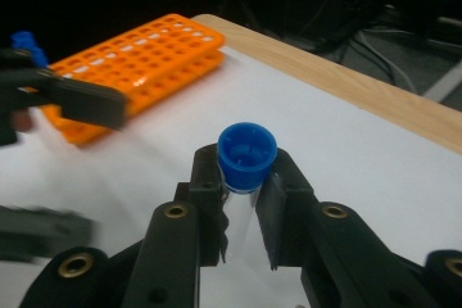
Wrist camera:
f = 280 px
- From the blue cap @ (x=247, y=144) to the orange rack @ (x=148, y=60): what is the 3D move in camera-relative left/right, up/down and forward/back?
A: right: 91 mm, up: 115 mm, forward: 265 mm
B: right: 91 mm, down: 115 mm, forward: 265 mm
C: left: 91 mm, down: 115 mm, forward: 265 mm
D: left: 91 mm, up: 115 mm, forward: 265 mm
- D
- Is the blue cap @ (x=247, y=144) narrow enough to go between the gripper's fingers at their full opening of 29 mm?
A: Yes
B: No
- A
